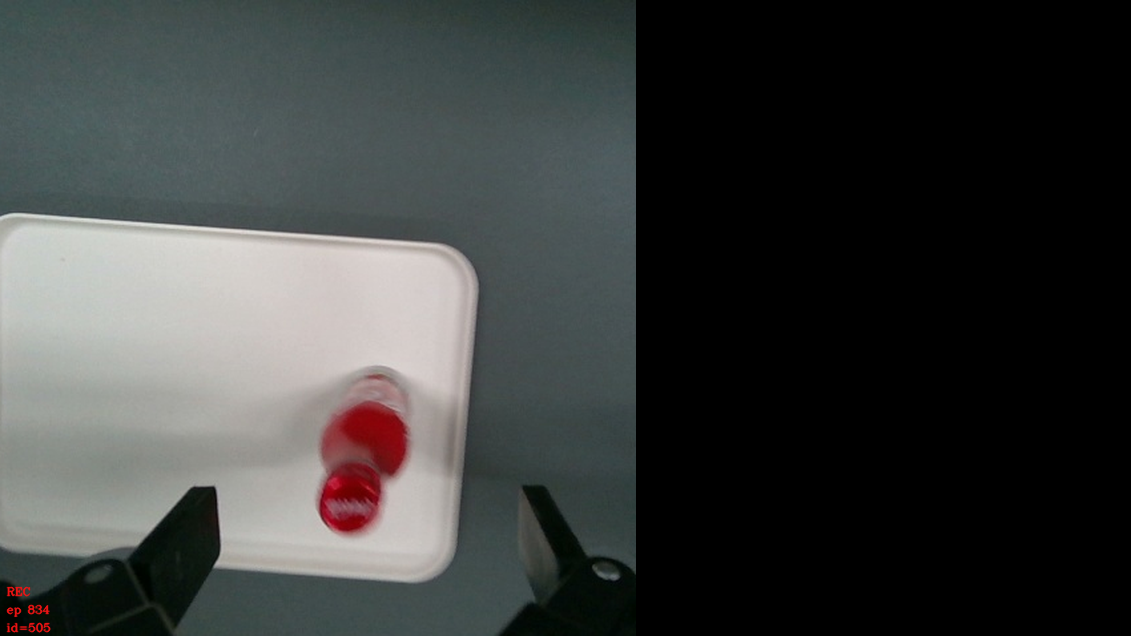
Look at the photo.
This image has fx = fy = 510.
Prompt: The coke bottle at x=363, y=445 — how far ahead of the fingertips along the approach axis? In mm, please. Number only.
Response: 97

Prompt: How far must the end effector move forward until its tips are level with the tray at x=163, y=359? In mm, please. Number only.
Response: 242

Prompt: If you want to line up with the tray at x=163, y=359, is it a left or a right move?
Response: left

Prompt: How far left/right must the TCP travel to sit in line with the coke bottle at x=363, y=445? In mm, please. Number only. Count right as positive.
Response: -7

